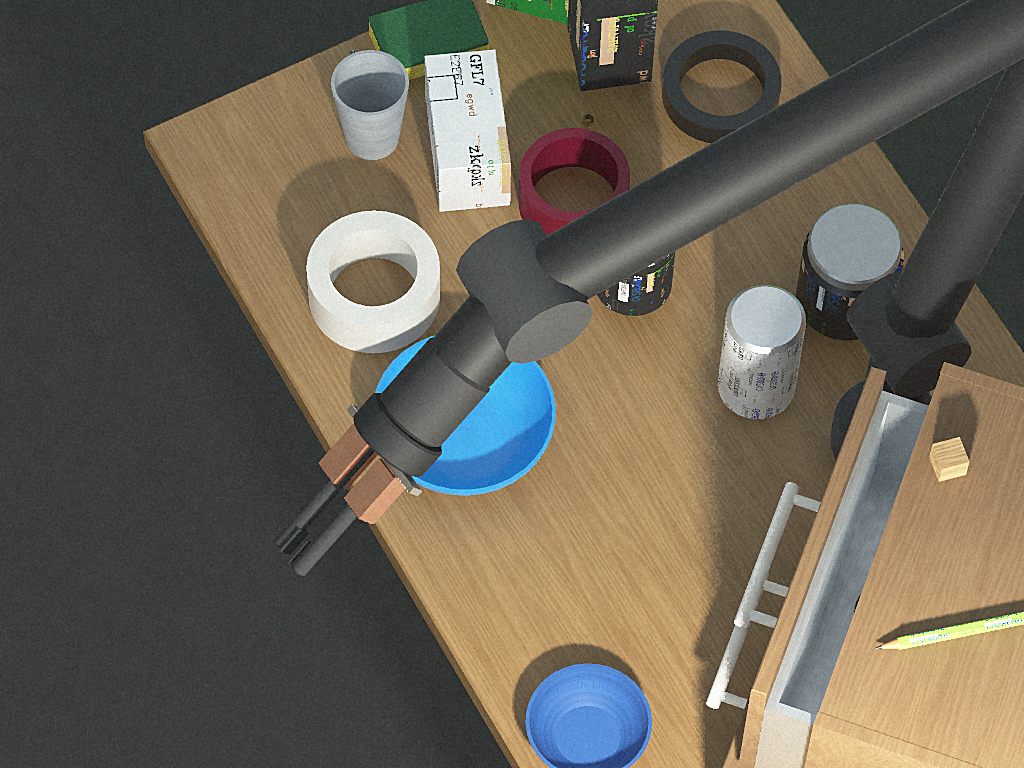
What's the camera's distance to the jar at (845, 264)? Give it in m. about 3.07 m
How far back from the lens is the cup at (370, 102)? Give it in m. about 3.23 m
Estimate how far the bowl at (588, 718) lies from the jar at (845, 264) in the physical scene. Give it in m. about 0.44 m
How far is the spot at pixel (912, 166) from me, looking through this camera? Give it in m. about 4.31 m
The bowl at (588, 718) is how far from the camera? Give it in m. about 2.97 m
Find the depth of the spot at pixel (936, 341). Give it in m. about 2.89 m
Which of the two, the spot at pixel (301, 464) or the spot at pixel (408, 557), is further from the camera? the spot at pixel (301, 464)
